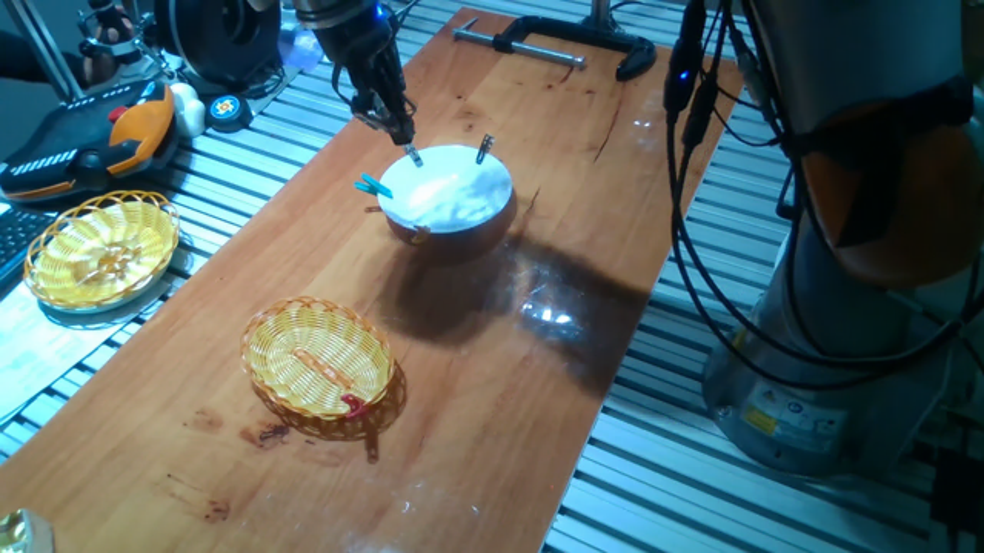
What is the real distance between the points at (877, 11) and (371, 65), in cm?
48.1
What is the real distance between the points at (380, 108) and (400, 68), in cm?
8.7
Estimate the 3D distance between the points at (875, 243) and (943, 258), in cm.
4.1
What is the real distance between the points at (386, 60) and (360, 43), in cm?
6.2
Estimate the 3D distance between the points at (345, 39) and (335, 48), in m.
0.016
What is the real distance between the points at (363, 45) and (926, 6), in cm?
48.9
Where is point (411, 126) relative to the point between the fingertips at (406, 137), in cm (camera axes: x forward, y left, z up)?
-0.5, -0.6, 1.2
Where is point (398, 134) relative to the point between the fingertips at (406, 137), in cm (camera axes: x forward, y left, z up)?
-2.6, 0.6, -0.2
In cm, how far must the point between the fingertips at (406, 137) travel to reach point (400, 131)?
3.0
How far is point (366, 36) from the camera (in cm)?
70.8
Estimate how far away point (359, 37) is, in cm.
70.5
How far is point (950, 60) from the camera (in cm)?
43.4
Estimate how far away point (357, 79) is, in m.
0.738
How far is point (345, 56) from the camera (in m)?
0.718
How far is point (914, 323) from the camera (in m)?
0.514
